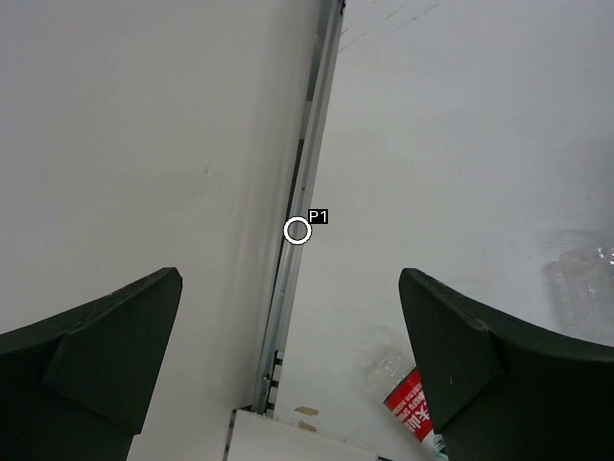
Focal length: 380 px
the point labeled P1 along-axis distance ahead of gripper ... 29.8cm
